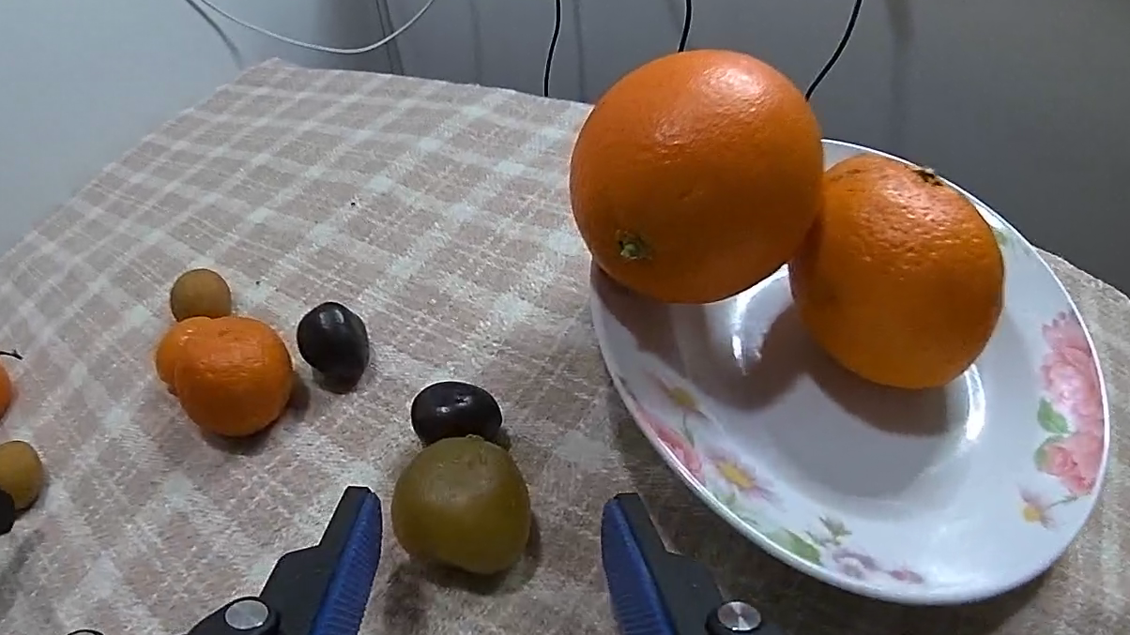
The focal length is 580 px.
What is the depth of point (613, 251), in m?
0.131
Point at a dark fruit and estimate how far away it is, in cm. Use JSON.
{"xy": [451, 407], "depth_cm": 15.1}
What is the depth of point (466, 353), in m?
0.188
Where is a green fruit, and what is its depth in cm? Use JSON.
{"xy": [462, 509], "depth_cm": 12.4}
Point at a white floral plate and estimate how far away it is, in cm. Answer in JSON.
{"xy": [941, 496], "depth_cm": 11.8}
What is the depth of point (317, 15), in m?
0.471
